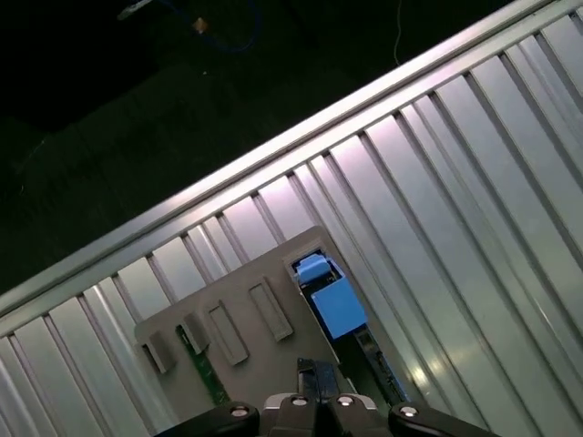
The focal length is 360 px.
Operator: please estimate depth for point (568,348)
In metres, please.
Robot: 0.337 metres
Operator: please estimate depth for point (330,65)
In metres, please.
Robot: 1.175 metres
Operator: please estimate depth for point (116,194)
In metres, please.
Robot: 1.173 metres
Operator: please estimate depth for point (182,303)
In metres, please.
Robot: 0.339 metres
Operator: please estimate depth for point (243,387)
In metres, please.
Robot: 0.333 metres
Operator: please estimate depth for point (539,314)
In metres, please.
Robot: 0.339 metres
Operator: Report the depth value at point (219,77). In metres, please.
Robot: 1.179 metres
